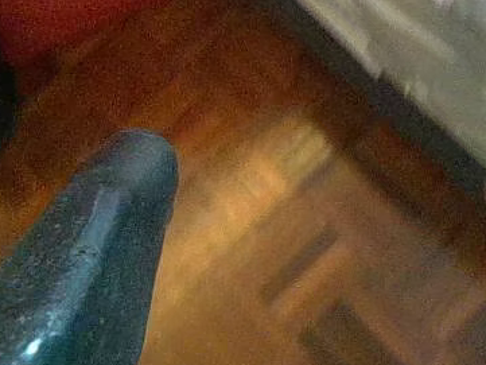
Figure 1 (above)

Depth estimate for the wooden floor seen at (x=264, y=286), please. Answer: 67 cm
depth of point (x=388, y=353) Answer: 63 cm
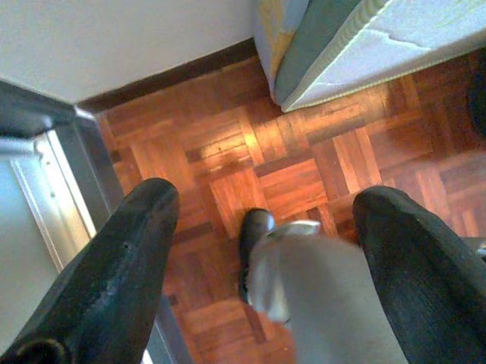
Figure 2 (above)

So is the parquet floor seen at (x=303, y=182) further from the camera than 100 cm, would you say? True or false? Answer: false
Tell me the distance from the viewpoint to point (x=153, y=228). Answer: 8 cm
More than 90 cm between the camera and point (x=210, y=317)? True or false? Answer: false
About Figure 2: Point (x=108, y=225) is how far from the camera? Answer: 7 cm
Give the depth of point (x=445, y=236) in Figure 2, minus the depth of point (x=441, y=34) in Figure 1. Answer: -32 cm
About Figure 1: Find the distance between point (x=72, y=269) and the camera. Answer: 6 cm
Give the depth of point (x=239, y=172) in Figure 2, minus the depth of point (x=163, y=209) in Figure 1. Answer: 56 cm
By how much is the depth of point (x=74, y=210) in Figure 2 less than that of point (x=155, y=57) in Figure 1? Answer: 22 cm
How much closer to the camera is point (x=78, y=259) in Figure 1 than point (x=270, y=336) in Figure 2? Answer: 62 cm
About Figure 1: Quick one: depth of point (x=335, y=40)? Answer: 59 cm
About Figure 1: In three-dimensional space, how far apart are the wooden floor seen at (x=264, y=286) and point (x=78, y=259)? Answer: 62 cm
